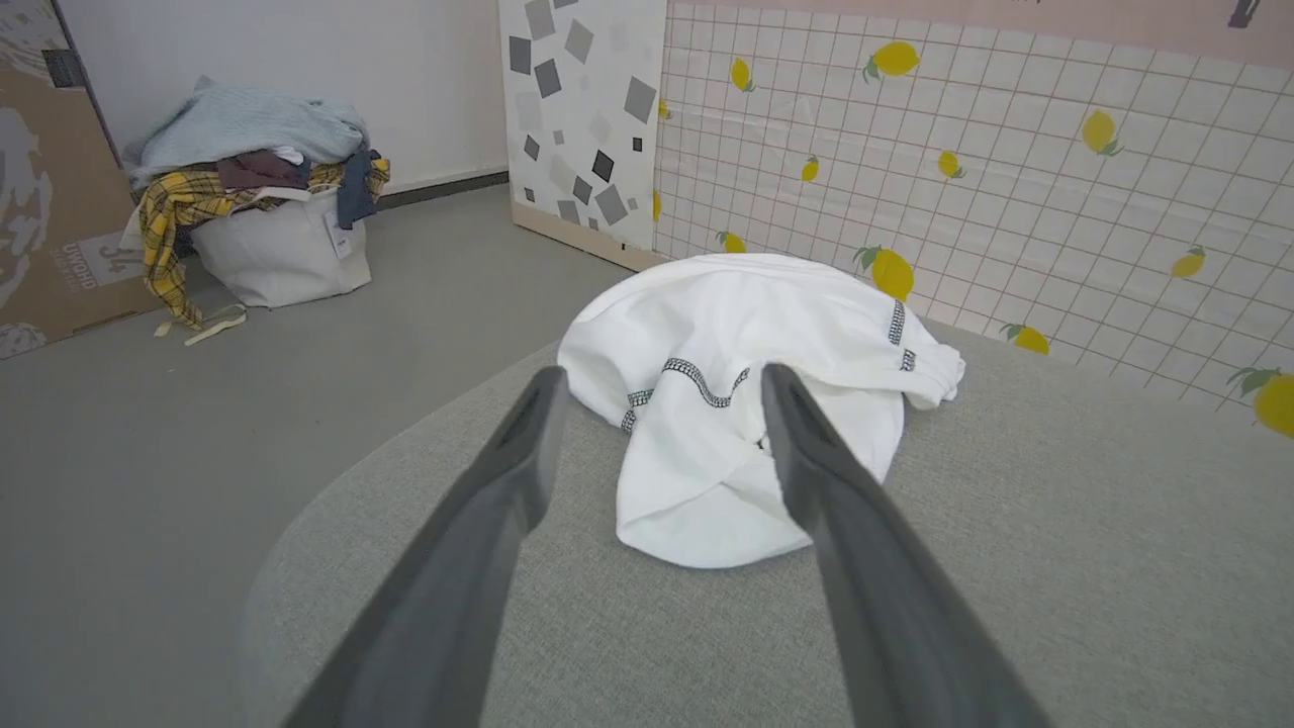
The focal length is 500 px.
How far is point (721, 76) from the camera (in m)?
0.989
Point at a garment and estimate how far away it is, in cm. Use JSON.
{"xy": [249, 170], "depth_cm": 96.7}
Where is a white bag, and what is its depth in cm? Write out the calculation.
Pixel: (280, 254)
Opposite edges: (273, 211), (295, 302)
Size in the image = sqrt((295 - 273)**2 + (302 - 211)**2) = 94 px
Physical size ~ 21.7 cm
Depth = focal length * physical size / size in the image = 500 * 21.7 / 94 = 115.4 cm
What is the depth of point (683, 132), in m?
1.091
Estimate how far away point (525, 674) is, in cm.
19.4
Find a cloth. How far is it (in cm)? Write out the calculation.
Pixel: (236, 119)
Opposite edges: (145, 136), (354, 109)
Size in the image = sqrt((354 - 145)**2 + (136 - 109)**2) = 211 px
Physical size ~ 44.3 cm
Depth = focal length * physical size / size in the image = 500 * 44.3 / 211 = 105.0 cm
